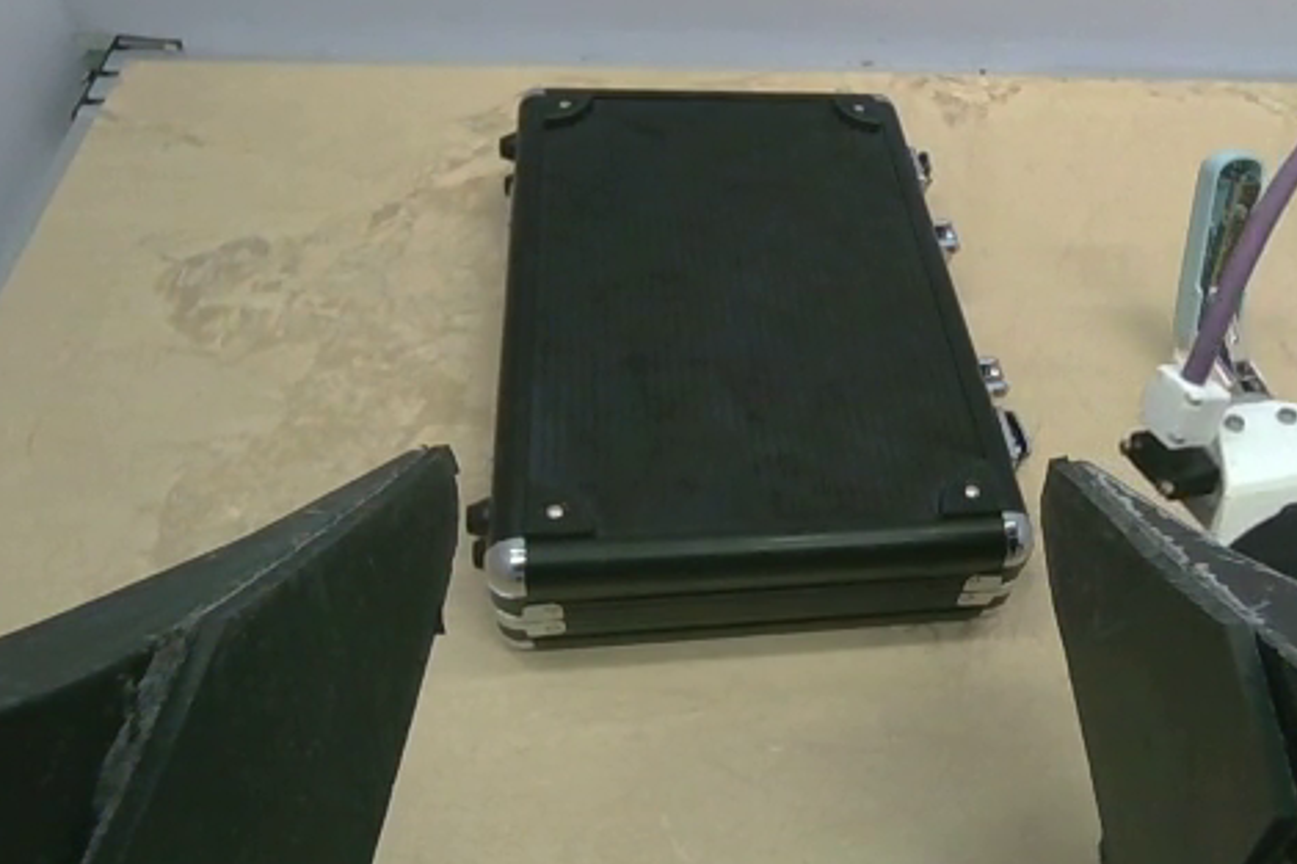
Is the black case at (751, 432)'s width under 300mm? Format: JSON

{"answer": true}

